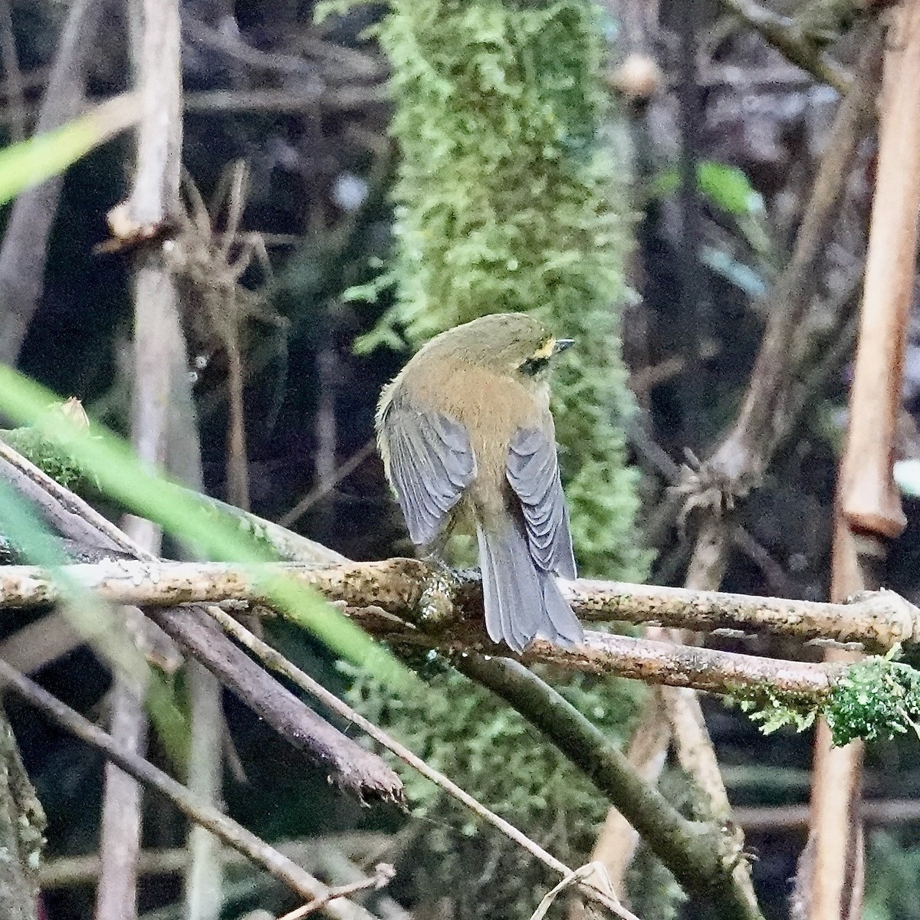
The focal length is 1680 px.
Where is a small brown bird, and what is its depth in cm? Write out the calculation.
Location: (487, 468)
Edge pixels: (451, 330), (528, 641)
Apparent span = √((528 - 451)² + (641 - 330)²) = 320 px
Real span ≈ 11.8 cm
Depth = focal length · real span / apparent span = 1680 · 11.8 / 320 = 62.0 cm
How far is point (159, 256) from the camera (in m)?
0.66
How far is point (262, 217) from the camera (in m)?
0.78
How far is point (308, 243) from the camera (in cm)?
77.8
